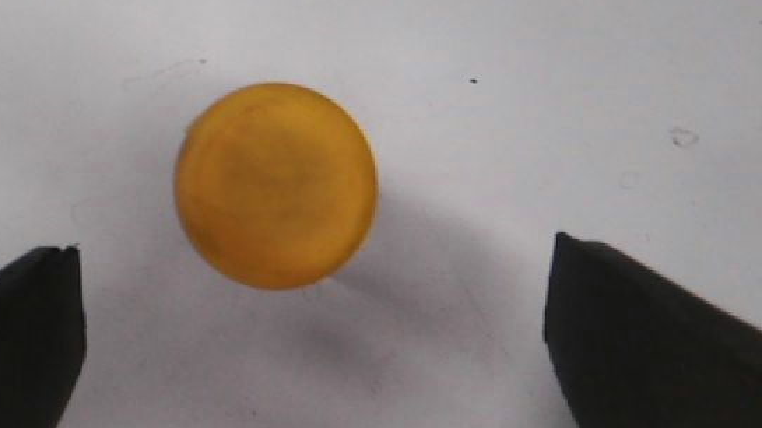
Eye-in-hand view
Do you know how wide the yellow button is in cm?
3.8

